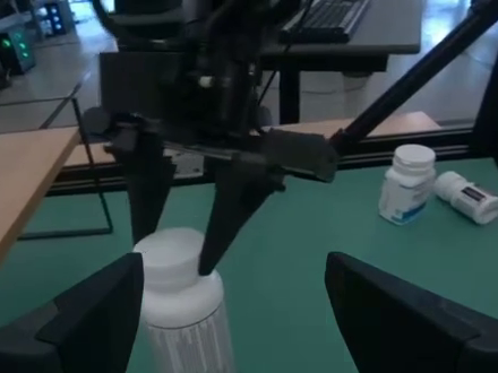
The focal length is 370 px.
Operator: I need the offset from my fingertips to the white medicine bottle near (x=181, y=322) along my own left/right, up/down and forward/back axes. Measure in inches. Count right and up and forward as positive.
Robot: -1.0, -3.9, 4.1
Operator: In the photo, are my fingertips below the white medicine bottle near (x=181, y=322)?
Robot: no
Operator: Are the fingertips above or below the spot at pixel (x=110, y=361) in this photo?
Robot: above
